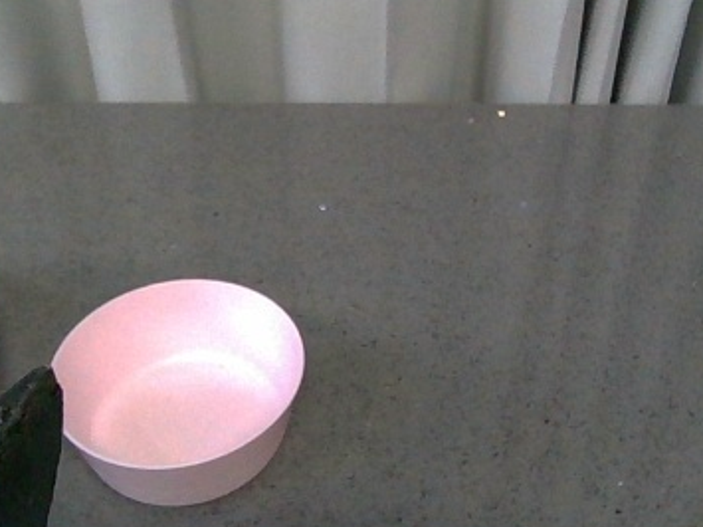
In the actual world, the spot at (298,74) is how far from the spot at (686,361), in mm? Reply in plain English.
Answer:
The spot at (298,74) and the spot at (686,361) sit about 414 millimetres from each other.
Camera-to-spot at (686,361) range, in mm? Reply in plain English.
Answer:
The image puts the spot at (686,361) at a depth of 452 millimetres.
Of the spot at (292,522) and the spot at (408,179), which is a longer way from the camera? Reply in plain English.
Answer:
Ranking the spot at (292,522) and the spot at (408,179) by depth, the farther comes out as the spot at (408,179).
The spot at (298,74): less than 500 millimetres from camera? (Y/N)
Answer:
N
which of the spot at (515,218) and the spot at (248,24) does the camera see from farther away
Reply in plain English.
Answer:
For the spot at (515,218) versus the spot at (248,24), the deeper object is the spot at (248,24).
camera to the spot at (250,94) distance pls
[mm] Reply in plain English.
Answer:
The spot at (250,94) sits 735 millimetres from the camera.
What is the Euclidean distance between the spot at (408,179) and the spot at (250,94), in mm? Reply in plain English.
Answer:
Going straight from the spot at (408,179) to the spot at (250,94) covers 206 millimetres.
